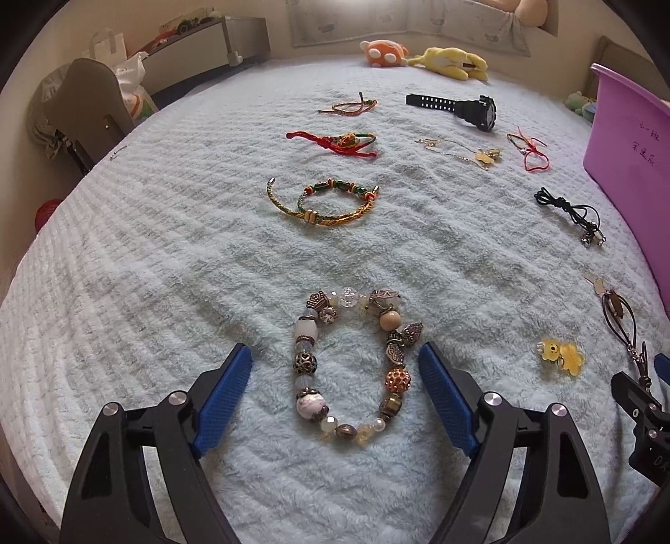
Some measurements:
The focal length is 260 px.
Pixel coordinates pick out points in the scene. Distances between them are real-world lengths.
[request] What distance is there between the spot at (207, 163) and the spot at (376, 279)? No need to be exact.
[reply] 22 cm
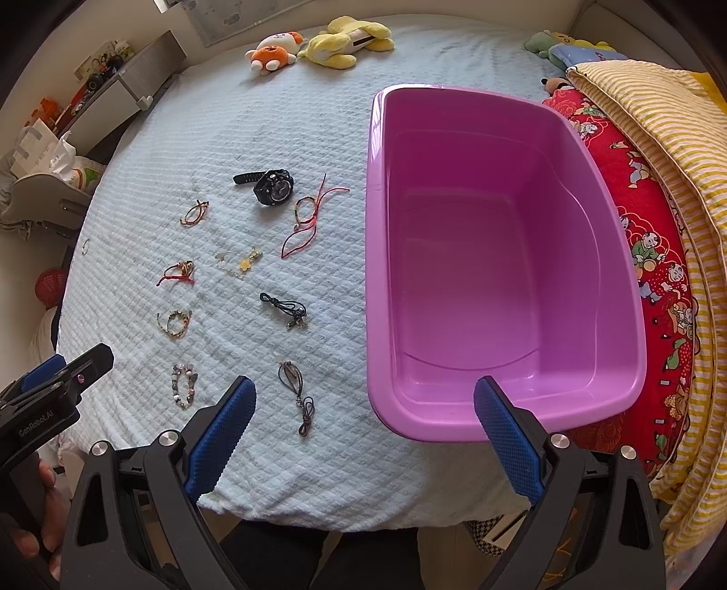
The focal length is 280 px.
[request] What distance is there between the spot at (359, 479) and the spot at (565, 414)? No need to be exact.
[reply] 27 cm
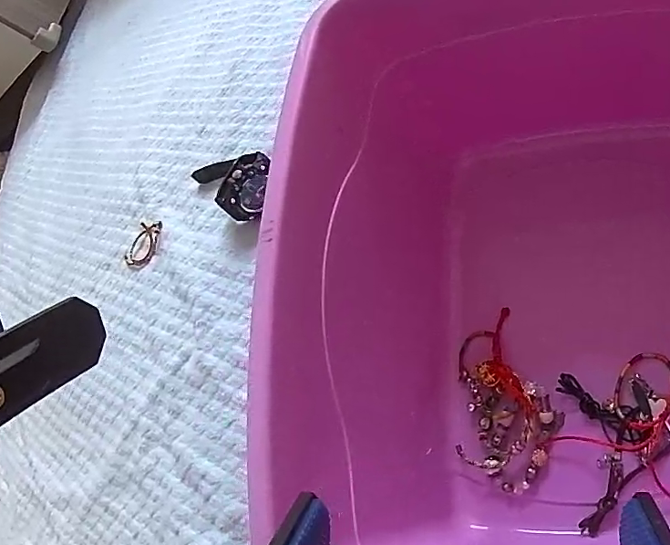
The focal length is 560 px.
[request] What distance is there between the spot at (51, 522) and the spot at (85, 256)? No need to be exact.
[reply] 36 cm
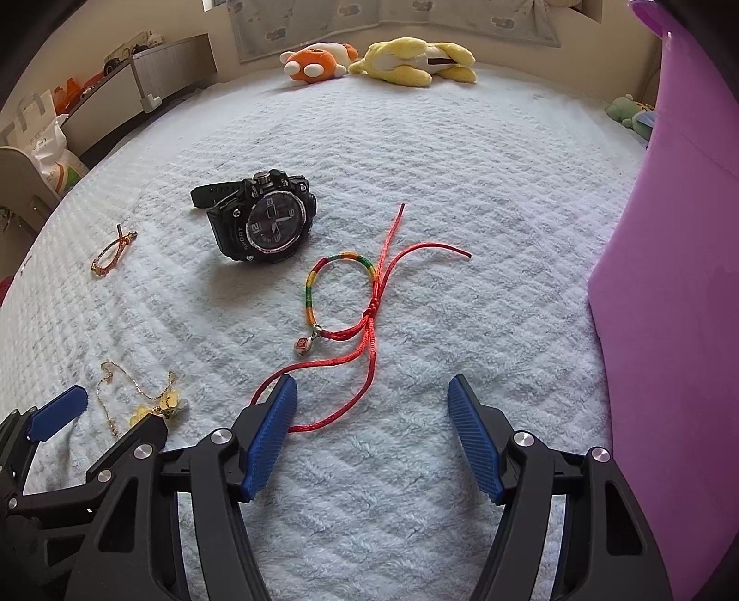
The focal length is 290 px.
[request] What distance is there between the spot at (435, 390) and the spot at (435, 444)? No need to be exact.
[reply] 2 cm
